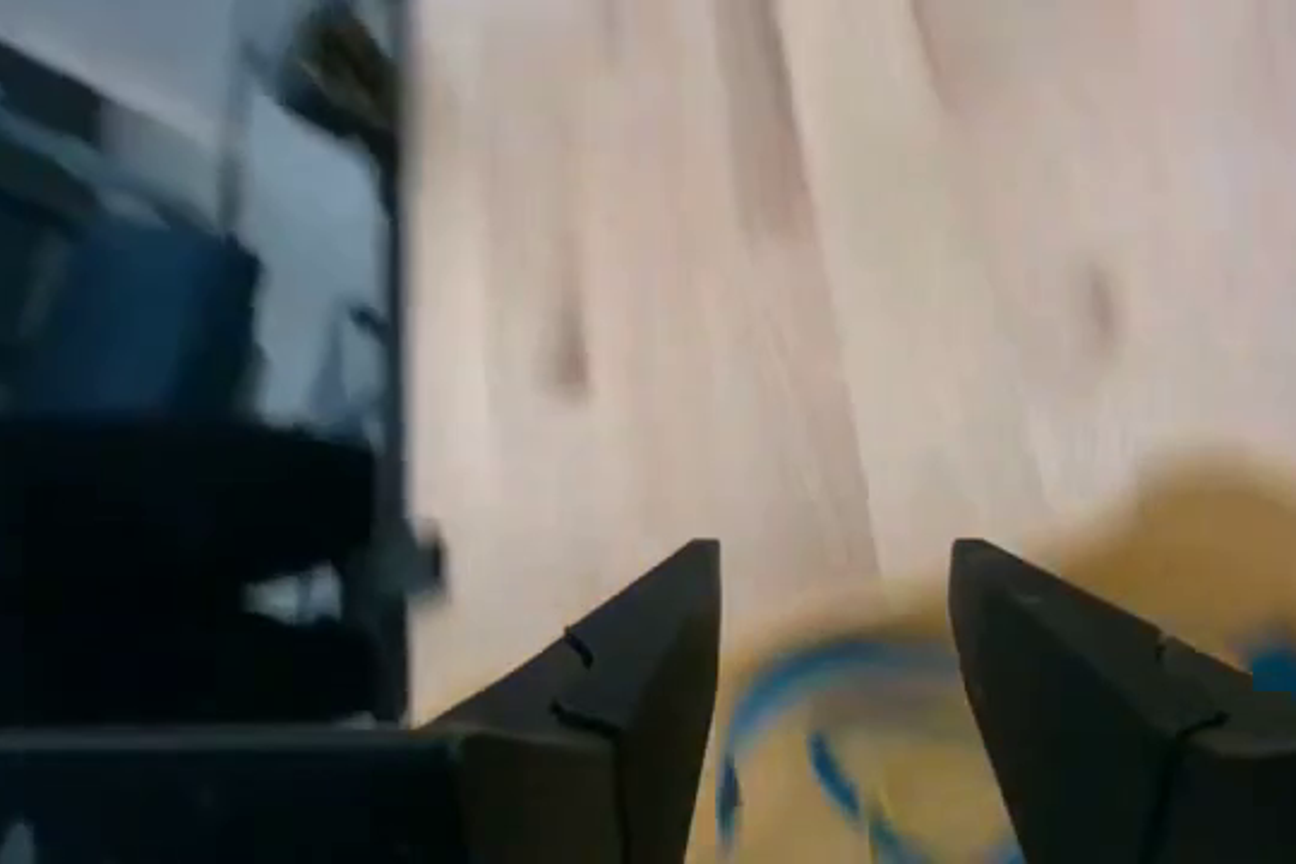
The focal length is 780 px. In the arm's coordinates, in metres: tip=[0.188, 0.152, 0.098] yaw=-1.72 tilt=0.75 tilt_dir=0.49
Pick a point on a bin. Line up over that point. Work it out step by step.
Bin: pixel (1234, 553)
Where the gripper would land: (998, 587)
Offset right in the image ≈ 0.054 m
Offset up in the image ≈ 0.007 m
Image right, in the arm's axes = (cos(yaw), sin(yaw)) = (cos(-1.72), sin(-1.72)) = (-0.149, -0.989)
Image up, in the arm's axes = (-sin(yaw), cos(yaw)) = (0.989, -0.149)
Move = offset right × image right + offset up × image up = 0.054 × (-0.149, -0.989) + 0.007 × (0.989, -0.149) = (-0.001, -0.054) m
Target = tip + move = (0.188, 0.152) + (-0.001, -0.054) = (0.187, 0.098) m
Distance to move = √((-0.001)² + (-0.054)²) = 0.054 m
Lined up to begin with (within 0.02 m)? 0.054 ≥ 0.02, so no
